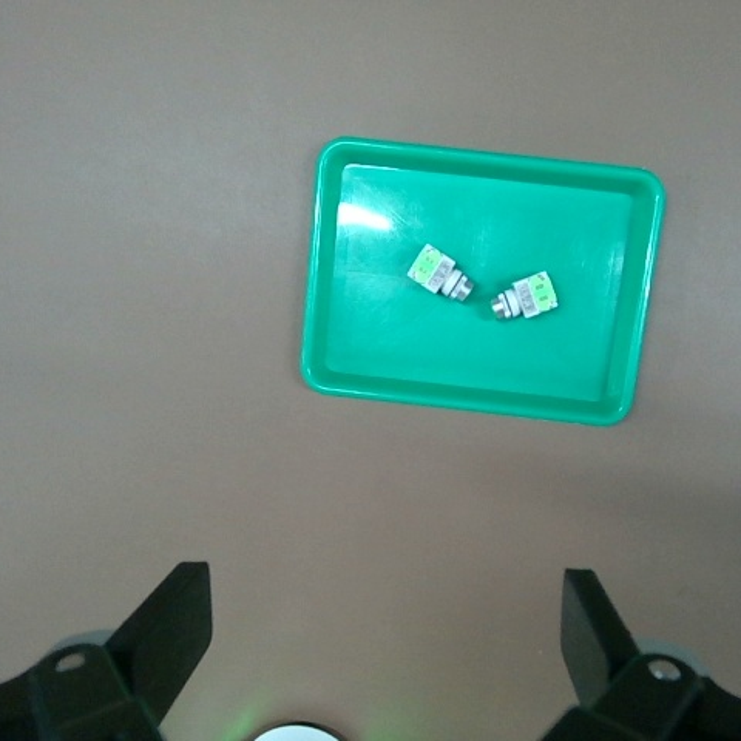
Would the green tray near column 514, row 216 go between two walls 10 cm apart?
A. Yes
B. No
B
